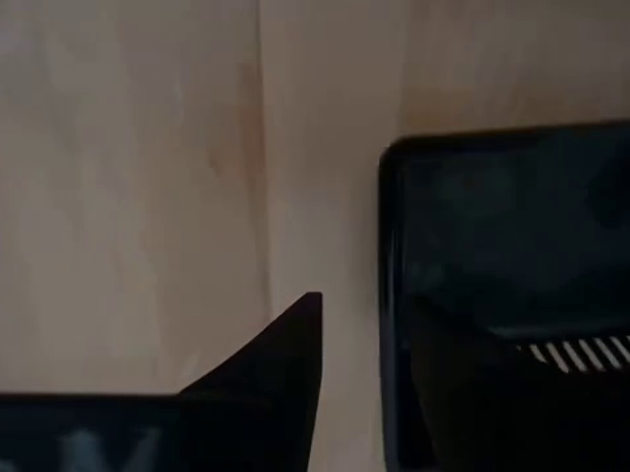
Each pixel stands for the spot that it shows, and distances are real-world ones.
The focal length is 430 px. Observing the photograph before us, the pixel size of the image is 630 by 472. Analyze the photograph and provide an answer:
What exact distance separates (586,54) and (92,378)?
23.3 cm

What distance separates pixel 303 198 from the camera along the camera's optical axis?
16.0 centimetres

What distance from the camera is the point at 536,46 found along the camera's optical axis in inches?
5.68

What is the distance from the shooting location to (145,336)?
17.9cm

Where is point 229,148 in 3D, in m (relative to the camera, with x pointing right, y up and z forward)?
(-0.030, 0.031, 0.151)

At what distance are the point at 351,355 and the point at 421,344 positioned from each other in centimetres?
10.7

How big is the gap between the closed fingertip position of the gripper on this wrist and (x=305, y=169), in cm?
6.7

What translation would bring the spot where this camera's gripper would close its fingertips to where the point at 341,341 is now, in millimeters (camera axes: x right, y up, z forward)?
(-2, -27, 79)

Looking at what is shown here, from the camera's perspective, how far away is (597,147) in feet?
0.511

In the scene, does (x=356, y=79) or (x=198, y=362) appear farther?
(x=198, y=362)

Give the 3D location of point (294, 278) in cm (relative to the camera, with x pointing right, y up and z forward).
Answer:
(-0.8, -1.7, 17.3)

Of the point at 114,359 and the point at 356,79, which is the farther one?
the point at 114,359

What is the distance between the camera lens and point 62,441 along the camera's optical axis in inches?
1.36

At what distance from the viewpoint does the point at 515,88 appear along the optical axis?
5.89 inches

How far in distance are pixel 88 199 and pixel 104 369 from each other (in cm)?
7.6

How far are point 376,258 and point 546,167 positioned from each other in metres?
0.075

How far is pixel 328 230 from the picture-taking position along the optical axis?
16.6 centimetres

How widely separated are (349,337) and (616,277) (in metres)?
0.119

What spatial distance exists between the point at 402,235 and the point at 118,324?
0.121 metres

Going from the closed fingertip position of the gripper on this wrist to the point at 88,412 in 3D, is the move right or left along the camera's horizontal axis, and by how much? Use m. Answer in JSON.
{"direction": "left", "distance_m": 0.032}

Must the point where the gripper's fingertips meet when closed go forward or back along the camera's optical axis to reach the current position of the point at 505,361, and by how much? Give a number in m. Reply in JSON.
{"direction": "back", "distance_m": 0.041}

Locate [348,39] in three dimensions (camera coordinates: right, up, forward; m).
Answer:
(0.011, 0.065, 0.140)

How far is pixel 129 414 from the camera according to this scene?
0.034 m

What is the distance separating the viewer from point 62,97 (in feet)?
0.464

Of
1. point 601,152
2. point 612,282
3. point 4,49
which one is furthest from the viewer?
point 612,282

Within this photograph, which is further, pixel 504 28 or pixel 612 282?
pixel 612 282

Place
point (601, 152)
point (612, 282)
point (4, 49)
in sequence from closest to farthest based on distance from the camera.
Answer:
point (4, 49)
point (601, 152)
point (612, 282)
